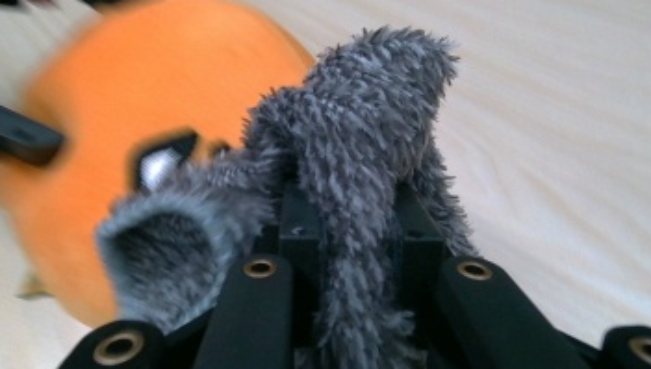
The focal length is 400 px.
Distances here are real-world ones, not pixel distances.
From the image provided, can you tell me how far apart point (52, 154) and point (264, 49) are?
2.97 inches

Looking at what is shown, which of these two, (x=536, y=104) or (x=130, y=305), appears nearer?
(x=130, y=305)

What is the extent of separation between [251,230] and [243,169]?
0.046 ft

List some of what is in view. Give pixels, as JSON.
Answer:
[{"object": "ball", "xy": [160, 164]}]

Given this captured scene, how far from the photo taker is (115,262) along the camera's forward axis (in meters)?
0.093

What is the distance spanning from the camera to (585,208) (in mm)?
182

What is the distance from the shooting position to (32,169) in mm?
124

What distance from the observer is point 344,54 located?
88 mm

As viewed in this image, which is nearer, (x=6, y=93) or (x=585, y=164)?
(x=585, y=164)

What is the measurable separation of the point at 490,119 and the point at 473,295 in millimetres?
174

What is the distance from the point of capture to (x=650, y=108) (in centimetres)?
21.3

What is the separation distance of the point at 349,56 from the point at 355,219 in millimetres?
36

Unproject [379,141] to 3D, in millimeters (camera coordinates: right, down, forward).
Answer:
(10, -8, 79)

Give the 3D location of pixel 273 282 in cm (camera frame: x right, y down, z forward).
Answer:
(-0.8, 1.6, 6.5)

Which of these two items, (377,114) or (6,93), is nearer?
(377,114)

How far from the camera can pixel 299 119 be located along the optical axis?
8.1 centimetres

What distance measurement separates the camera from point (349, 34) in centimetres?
27.5

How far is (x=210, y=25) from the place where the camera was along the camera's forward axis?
4.61 inches
